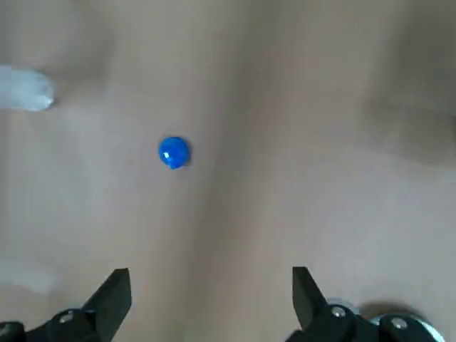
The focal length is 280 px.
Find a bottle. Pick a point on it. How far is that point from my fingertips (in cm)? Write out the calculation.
Where the fingertips would meet: at (213, 268), depth: about 15.6 cm
Bottle: at (25, 91), depth: about 54.2 cm
Ahead = object depth - fingertip depth = 54.2 - 15.6 = 38.6 cm
Right of the fingertips: about -39.5 cm
Down from the fingertips: about -21.5 cm
Distance = sqrt(ahead^2 + right^2 + down^2) = sqrt(38.6^2 + (-39.5)^2 + (-21.5)^2) = 59.3 cm
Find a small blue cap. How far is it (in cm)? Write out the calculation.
Location: (174, 152)
Opposite edges: (158, 152), (191, 152)
Size in pixels = 191 - 158 = 33 px
Physical size: about 6.9 cm
Distance = focal length * physical size / size in pixels = 280 * 6.9 / 33 = 58.5 cm
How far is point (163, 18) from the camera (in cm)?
56.4
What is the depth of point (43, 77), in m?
0.594
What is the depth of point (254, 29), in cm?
54.4
